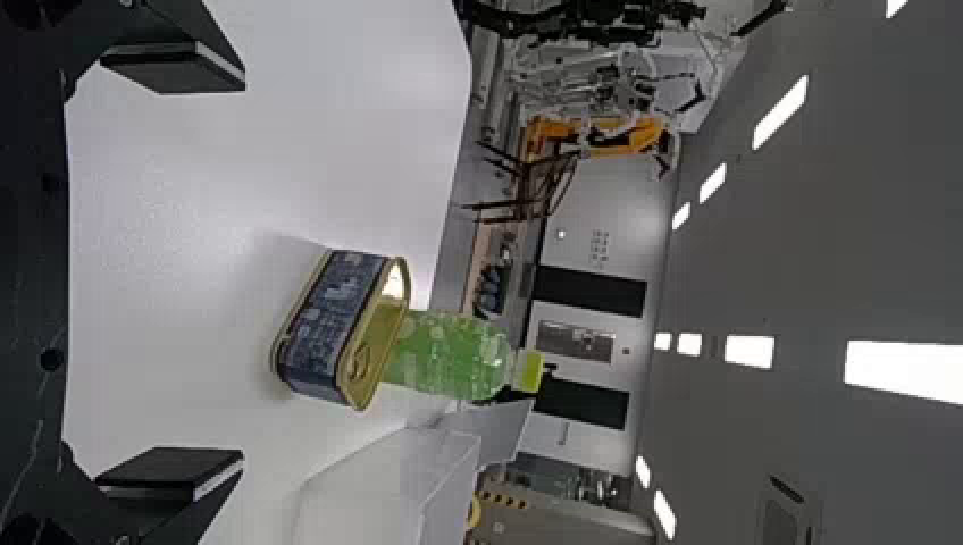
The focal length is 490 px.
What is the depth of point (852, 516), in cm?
277.0
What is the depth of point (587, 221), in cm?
1094.7
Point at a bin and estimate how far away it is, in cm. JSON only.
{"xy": [391, 484], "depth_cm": 37.1}
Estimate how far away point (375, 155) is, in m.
0.39
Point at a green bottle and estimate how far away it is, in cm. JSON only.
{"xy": [446, 355], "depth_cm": 34.5}
